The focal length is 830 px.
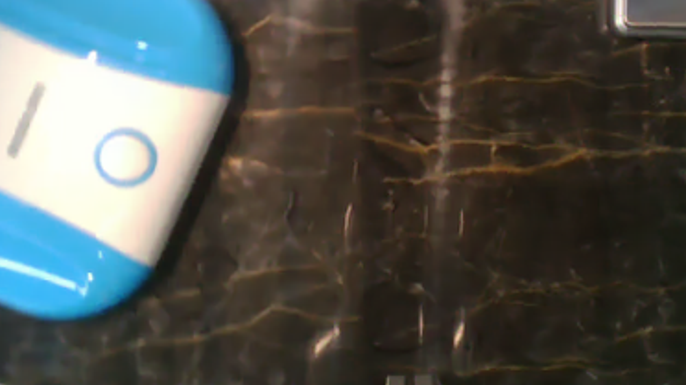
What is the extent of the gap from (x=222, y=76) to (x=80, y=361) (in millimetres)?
156

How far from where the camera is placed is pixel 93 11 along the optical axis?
1.290ft

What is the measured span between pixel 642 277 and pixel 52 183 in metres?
0.29

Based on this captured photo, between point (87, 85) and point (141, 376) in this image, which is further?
point (141, 376)

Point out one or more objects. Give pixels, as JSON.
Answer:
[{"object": "blue ring button", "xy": [126, 159]}]

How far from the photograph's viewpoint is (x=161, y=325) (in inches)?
16.71

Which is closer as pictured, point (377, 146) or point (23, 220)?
point (23, 220)

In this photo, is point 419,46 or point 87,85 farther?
point 419,46

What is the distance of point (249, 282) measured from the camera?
42.3 centimetres

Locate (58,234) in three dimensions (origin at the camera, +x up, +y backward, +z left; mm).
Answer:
(-19, -394, 128)

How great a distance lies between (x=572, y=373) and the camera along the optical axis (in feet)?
1.37

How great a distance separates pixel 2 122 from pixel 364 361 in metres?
0.20

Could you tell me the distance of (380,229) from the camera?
41.9 cm

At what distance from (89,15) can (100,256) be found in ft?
0.36

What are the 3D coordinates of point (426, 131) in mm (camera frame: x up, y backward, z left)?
(31, -418, -42)

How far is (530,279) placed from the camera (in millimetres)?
417

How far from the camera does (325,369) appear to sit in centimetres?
42.2

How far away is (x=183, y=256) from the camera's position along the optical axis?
423 millimetres
